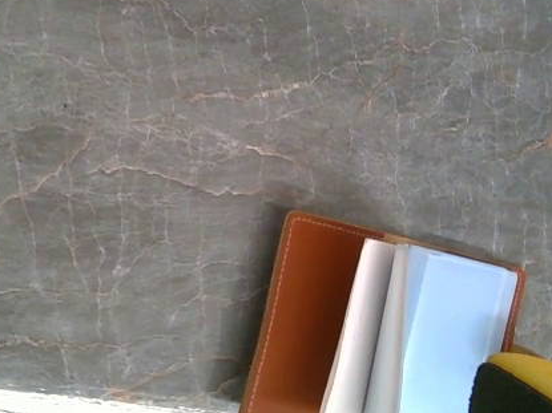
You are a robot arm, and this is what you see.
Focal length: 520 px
Estimate the camera's range to pixel (117, 339). I need it in cm.
Answer:
22.3 centimetres
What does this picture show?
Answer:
An open brown leather holder with white and pale blue sheets or pockets inside lies on a grey, veined stone-like surface.
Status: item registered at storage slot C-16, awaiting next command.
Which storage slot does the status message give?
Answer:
The storage slot is C-16.
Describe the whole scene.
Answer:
A grey surface with pale and rusty veins fills most of the view. Near the bottom right is an open brown leather holder with light stitching, holding white and pale blue sheets or pockets. A yellow and black object shows at the lower right edge, and a bright white strip runs along the lower left edge.
Report the depth value at pixel (357, 303). I need it in cm.
Answer:
23.9 centimetres
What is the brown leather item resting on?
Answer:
A grey veined surface
